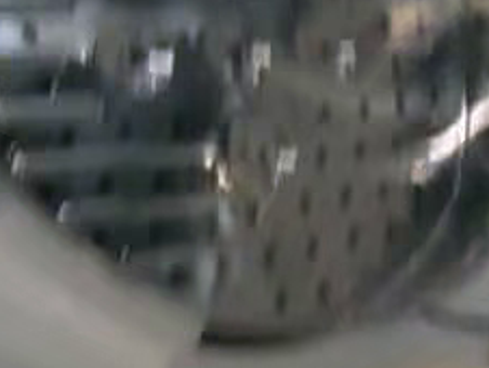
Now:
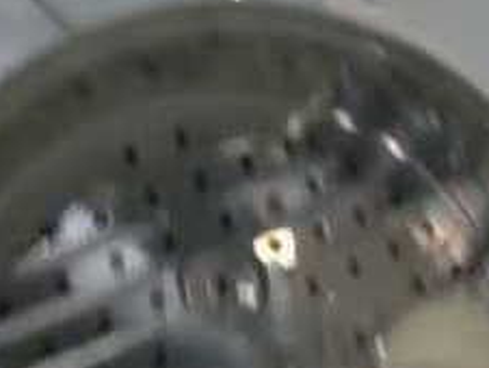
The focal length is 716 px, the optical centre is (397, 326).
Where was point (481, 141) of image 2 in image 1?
out of view
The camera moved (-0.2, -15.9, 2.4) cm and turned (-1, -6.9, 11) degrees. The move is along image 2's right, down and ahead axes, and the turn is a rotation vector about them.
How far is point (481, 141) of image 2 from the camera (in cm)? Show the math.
Same point in image 1: out of view, so can't triangulate
Depth ~ 33.7 cm
